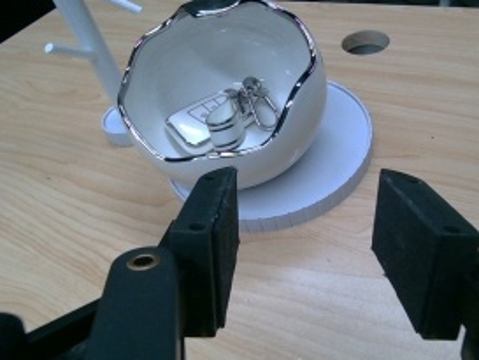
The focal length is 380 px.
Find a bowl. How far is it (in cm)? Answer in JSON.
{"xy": [232, 78], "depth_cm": 31.2}
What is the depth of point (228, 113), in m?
0.214
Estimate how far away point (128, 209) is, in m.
0.301
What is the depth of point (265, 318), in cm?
22.4
